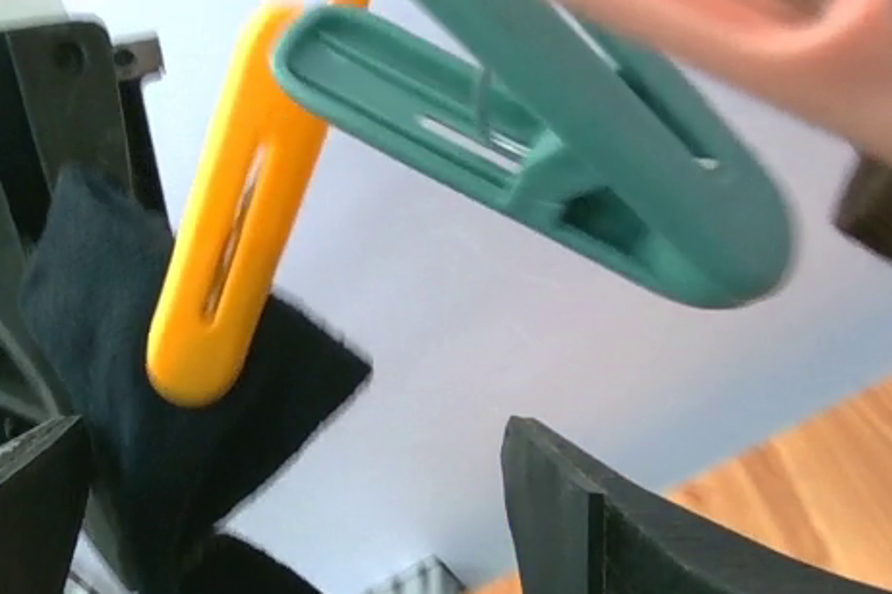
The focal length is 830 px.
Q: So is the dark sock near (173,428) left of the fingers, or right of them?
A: left
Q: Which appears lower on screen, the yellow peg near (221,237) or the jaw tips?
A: the jaw tips
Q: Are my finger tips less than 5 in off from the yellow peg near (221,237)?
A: yes
